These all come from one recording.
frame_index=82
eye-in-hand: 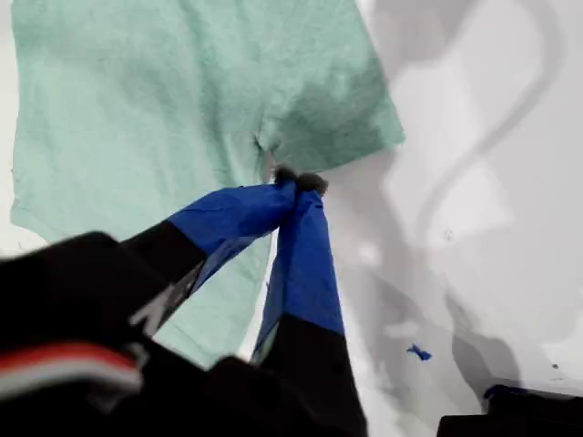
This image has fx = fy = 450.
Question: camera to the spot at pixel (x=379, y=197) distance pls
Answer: about 274 millimeters

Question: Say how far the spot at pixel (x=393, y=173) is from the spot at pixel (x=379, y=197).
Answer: about 17 millimeters

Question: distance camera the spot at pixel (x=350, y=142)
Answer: about 266 millimeters

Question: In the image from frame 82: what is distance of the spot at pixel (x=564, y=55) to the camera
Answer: about 220 millimeters

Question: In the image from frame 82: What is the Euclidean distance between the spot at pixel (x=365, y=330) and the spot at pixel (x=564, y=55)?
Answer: about 195 millimeters

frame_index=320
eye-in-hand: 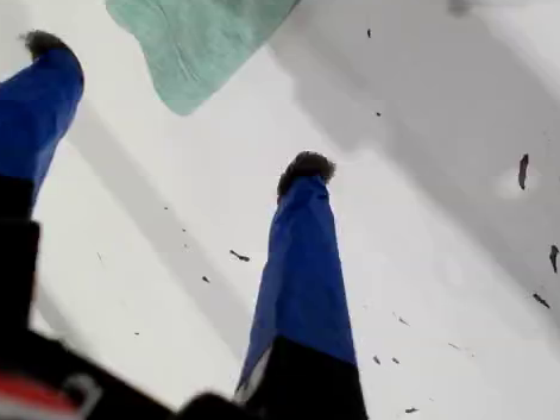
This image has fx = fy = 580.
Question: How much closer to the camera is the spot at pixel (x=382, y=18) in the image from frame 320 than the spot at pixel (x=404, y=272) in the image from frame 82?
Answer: 99 millimeters

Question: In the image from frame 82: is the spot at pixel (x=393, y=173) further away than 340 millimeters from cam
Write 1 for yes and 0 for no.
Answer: 0

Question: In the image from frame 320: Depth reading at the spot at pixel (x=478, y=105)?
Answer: about 180 millimeters

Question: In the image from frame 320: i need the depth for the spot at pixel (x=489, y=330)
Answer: about 218 millimeters

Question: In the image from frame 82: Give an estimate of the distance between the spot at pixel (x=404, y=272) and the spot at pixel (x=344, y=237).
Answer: about 44 millimeters

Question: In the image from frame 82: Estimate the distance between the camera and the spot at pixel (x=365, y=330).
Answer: about 304 millimeters

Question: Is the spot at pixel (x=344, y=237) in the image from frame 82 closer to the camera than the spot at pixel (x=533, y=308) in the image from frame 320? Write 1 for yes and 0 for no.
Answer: 0

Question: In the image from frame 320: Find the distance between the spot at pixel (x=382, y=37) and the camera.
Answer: about 185 millimeters

